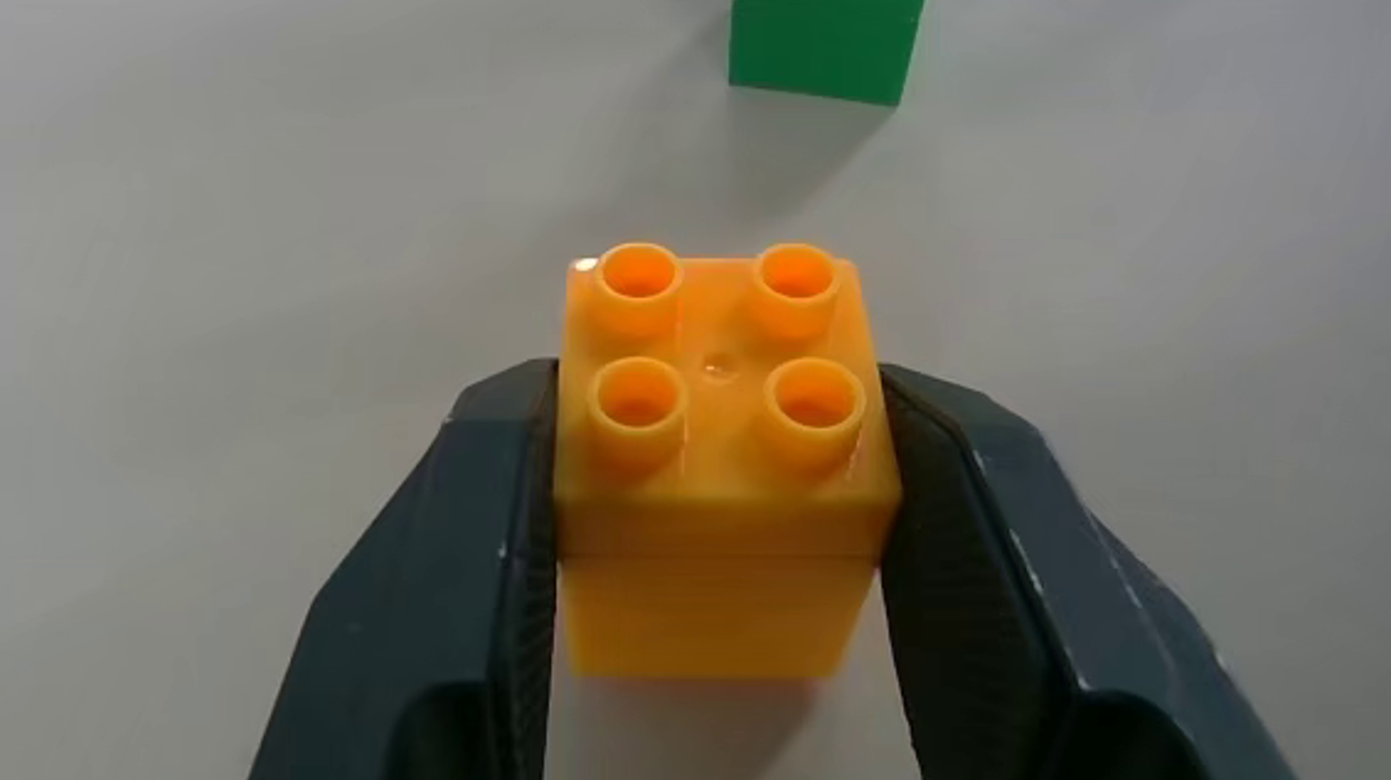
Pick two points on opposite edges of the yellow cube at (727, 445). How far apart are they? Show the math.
Real size ~ 4.4 cm
Endpoints: (727, 259), (727, 680)
Size in the image = 680 - 259 = 421 px
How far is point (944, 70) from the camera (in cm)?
17.4
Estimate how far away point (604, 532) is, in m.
0.09
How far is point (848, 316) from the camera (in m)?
0.10
